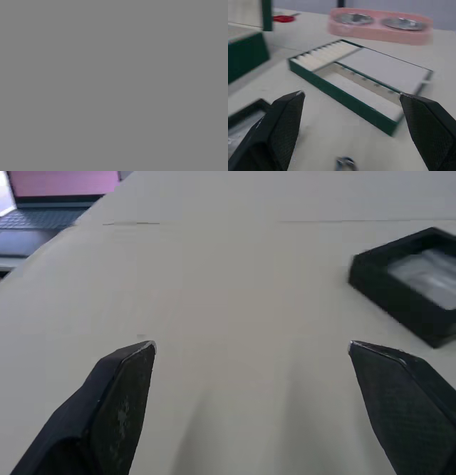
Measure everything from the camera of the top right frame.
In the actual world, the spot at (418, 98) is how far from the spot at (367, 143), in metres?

0.096 metres

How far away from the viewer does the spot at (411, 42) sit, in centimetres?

40.6 centimetres

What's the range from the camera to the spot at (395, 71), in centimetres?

24.2 centimetres

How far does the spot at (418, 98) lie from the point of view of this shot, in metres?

0.083 metres

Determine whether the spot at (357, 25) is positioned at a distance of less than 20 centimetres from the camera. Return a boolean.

false

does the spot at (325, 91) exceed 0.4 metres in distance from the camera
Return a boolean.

false

